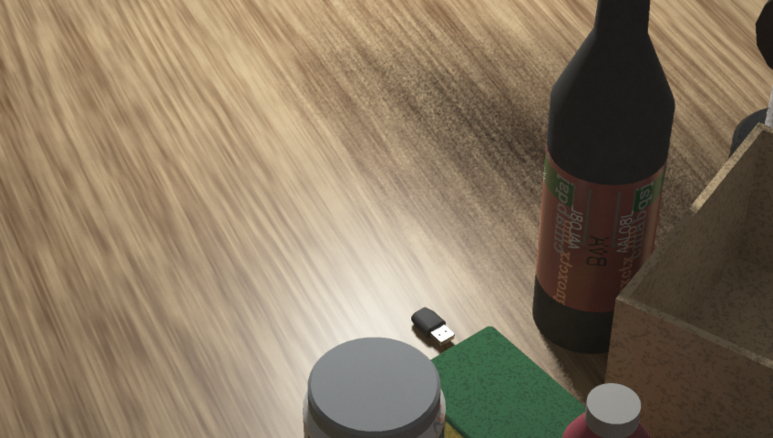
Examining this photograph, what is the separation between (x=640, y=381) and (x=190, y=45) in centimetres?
53.6

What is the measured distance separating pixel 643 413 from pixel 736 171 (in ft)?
0.578

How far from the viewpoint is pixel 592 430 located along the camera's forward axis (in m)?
0.915

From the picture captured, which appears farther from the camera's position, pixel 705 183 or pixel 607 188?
pixel 705 183

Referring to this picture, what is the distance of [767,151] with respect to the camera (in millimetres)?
1099

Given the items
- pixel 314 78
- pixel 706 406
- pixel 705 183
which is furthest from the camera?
pixel 314 78

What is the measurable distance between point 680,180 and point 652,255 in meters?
0.248

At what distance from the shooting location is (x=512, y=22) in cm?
138.5

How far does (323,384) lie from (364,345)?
38 millimetres

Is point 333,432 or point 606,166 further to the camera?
point 606,166

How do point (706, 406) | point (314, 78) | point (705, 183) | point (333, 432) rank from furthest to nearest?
1. point (314, 78)
2. point (705, 183)
3. point (706, 406)
4. point (333, 432)

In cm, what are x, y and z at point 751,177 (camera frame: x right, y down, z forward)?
(24.7, -2.8, 111.4)

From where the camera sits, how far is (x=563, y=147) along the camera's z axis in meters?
1.003

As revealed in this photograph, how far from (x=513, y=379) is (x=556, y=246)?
0.294 ft

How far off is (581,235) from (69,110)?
465 mm

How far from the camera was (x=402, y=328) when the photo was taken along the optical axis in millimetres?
1121

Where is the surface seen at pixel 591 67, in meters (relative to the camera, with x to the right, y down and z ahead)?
(0.121, -0.089, 0.972)

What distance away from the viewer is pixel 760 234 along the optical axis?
1.144 metres

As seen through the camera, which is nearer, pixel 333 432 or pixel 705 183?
pixel 333 432

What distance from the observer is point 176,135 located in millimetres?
1275

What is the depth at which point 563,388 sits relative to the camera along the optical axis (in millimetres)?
1035

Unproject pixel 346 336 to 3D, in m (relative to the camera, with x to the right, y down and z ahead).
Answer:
(-0.027, 0.079, 1.116)

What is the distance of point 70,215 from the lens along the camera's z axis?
3.957 feet
